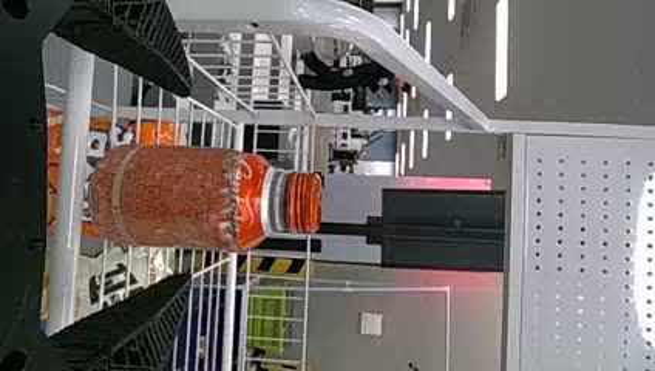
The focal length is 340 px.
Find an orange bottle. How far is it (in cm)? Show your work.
Pixel: (181, 197)
Opposite edges: (91, 192), (321, 205)
Size in pixels = √((321 - 91)² + (205 - 192)²) = 230 px
Physical size ≈ 13.0 cm
Depth = focal length × physical size / size in pixels = 340 × 13.0 / 230 = 19.2 cm
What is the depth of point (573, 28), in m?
2.687
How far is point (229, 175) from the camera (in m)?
0.183
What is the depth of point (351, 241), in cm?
183.2
